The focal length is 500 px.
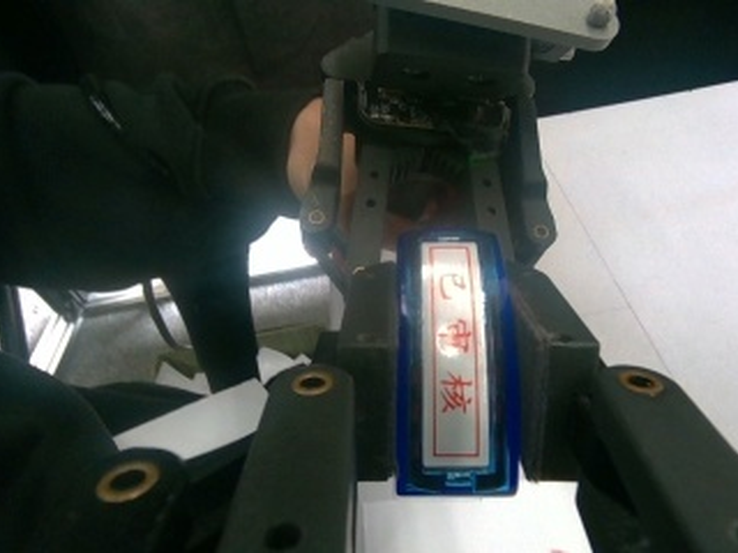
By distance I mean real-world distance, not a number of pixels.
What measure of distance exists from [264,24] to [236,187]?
981 millimetres

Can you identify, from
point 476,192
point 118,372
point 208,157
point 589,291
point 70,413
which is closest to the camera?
point 476,192

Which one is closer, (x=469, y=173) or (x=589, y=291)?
(x=469, y=173)

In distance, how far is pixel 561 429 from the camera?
6.8 cm

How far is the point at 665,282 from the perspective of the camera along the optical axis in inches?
12.84

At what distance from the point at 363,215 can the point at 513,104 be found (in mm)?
67

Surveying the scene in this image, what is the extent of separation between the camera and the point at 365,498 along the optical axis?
26.7cm

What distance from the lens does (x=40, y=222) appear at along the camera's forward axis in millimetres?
286

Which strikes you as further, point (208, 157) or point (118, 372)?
point (118, 372)

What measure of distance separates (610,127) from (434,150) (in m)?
0.369

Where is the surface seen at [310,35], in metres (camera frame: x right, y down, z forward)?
(-0.128, -0.534, 1.117)

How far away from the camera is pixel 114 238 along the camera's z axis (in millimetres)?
293

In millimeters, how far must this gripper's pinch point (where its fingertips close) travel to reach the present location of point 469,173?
67

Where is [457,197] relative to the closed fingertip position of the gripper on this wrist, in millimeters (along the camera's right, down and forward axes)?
(16, -35, 66)

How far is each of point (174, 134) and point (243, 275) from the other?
21.9 cm

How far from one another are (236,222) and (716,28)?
90.0 centimetres

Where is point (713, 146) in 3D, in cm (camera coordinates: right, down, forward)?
(29.8, -11.3, 41.2)

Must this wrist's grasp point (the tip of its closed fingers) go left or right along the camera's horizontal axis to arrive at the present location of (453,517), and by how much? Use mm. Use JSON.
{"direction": "right", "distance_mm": 27}

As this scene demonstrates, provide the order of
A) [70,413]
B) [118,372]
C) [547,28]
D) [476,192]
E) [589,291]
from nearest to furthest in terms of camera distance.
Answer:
1. [547,28]
2. [476,192]
3. [70,413]
4. [589,291]
5. [118,372]

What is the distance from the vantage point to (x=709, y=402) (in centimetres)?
26.5

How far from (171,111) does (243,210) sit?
0.063 metres

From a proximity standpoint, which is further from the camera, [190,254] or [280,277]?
[280,277]

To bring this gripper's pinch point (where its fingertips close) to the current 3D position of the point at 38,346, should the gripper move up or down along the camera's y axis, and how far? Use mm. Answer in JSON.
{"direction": "down", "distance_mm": 196}

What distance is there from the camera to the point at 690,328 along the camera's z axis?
0.298m

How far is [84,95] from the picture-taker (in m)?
0.283

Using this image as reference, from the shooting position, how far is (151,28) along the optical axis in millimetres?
1097

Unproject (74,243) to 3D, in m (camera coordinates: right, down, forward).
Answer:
(-0.166, -0.019, 0.294)
